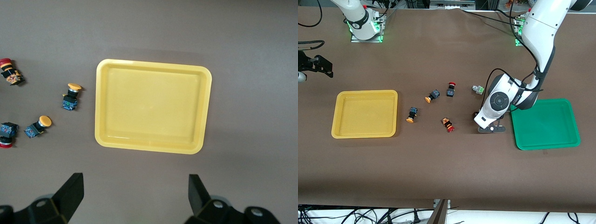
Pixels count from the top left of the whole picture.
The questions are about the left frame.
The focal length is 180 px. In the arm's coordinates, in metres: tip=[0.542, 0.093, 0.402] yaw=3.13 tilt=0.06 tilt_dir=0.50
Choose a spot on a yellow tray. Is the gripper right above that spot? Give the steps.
Yellow tray: pixel (154, 147)
Going straight down, the gripper lands at: (152, 113)
Gap right in the image ≈ 0.006 m
Gap up in the image ≈ -0.104 m
Image right, in the arm's axes = (cos(yaw), sin(yaw)) = (cos(3.13), sin(3.13)) = (-1.000, 0.012)
Image up, in the arm's axes = (-sin(yaw), cos(yaw)) = (-0.012, -1.000)
Move = gap right * image right + gap up * image up = 0.006 * (-1.000, 0.012) + (-0.104) * (-0.012, -1.000) = (-0.005, 0.104) m
Goal = tip + move = (0.542, 0.093) + (-0.005, 0.104) = (0.537, 0.197) m
Distance to move = sqrt((-0.005)^2 + 0.104^2) = 0.104 m
Lined up (within 0.02 m)? 0.104 >= 0.02, so no
